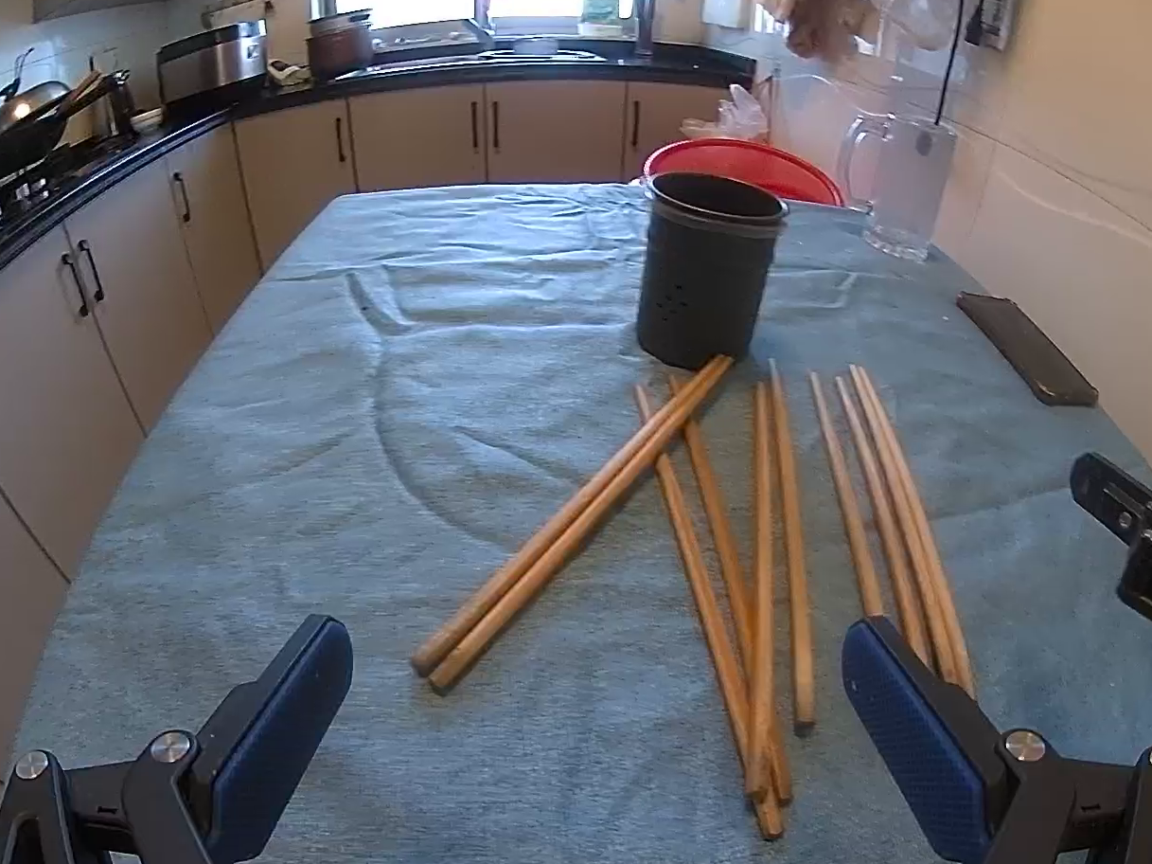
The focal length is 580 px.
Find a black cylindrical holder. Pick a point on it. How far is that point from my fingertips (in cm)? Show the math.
Where the fingertips would meet: pixel (597, 604), depth ≈ 13.1 cm
Black cylindrical holder: pixel (716, 229), depth ≈ 28.5 cm
Forward = object depth - fingertip depth = 28.5 - 13.1 = 15.4 cm
Right of the fingertips ≈ 6.2 cm
Down from the fingertips ≈ -15.1 cm
Straight-line distance = √(forward² + right² + down²) = √(15.4² + 6.2² + (-15.1)²) = 22.4 cm
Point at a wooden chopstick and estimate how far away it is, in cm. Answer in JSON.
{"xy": [479, 618], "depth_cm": 20.9}
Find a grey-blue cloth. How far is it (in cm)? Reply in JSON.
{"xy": [532, 857], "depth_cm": 14.5}
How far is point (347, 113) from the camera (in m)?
1.247
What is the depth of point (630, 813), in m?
0.158
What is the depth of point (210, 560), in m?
0.215
